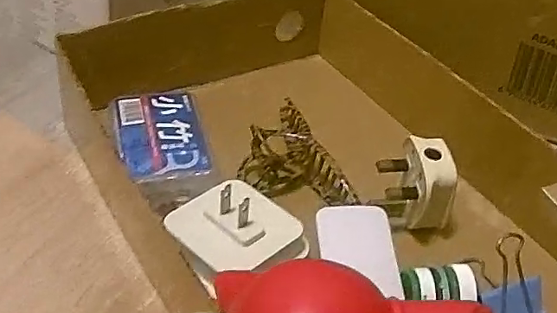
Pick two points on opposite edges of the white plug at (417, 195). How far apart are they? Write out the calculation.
Actual size ≈ 5.5 cm
Opposite edges: (417, 137), (417, 234)
Size in pixels = 234 − 137 = 97 px
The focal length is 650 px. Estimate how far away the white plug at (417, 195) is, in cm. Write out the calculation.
Distance from the camera = focal length × actual size / size in pixels = 650 × 5.5 / 97 = 36.9 cm
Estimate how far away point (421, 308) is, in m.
0.140
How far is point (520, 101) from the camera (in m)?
0.462
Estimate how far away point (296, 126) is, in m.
0.403
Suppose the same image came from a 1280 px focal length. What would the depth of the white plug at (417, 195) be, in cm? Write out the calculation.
Distance from the camera = focal length × actual size / size in pixels = 1280 × 5.5 / 97 = 72.6 cm
